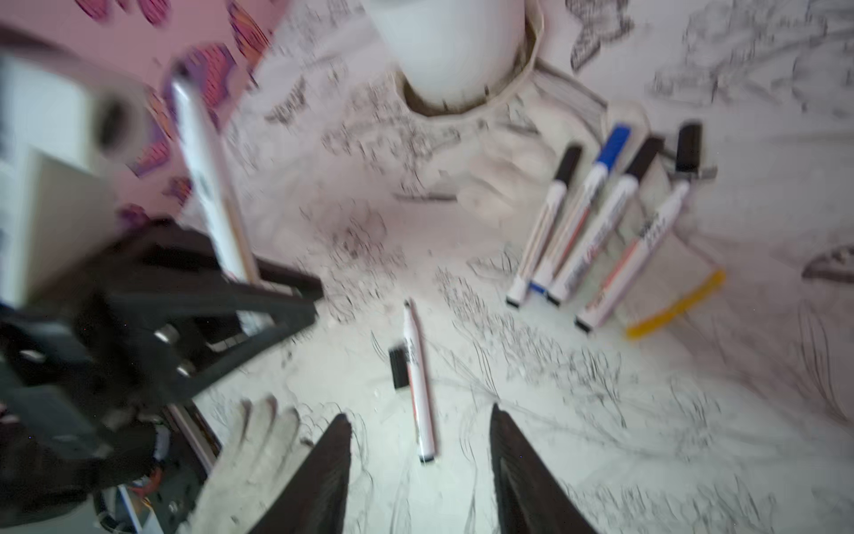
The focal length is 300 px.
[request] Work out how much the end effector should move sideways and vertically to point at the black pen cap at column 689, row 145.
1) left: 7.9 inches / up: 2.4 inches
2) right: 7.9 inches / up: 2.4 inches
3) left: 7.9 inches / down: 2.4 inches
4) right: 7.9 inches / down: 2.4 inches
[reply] 2
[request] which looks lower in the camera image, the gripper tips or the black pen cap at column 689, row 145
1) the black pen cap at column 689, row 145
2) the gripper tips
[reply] 2
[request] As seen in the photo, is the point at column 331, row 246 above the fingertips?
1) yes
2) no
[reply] 1
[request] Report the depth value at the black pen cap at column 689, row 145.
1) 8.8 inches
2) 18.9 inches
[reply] 1
